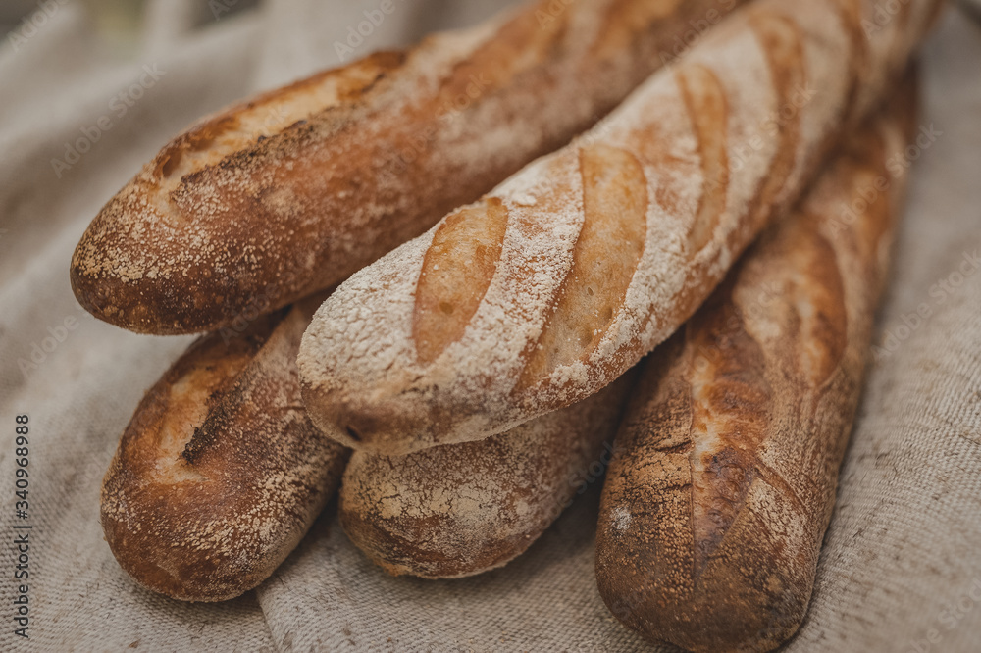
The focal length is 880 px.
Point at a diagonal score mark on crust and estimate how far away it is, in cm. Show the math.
Pixel: (724, 422)
Edges: (697, 575), (730, 286)
Span in the image = √((730 - 697)² + (575 - 286)²) = 291 px
Actual span ≈ 9.9 cm
Depth = focal length × actual span / span in the image = 880 × 9.9 / 291 = 29.9 cm
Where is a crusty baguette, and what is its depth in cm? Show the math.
Pixel: (753, 421)
Edges: (663, 640), (910, 83)
Span in the image = √((910 - 663)² + (640 - 83)²) = 609 px
Actual span ≈ 21.1 cm
Depth = focal length × actual span / span in the image = 880 × 21.1 / 609 = 30.5 cm
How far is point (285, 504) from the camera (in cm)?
29.9
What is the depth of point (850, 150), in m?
0.416
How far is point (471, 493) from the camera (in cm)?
29.6
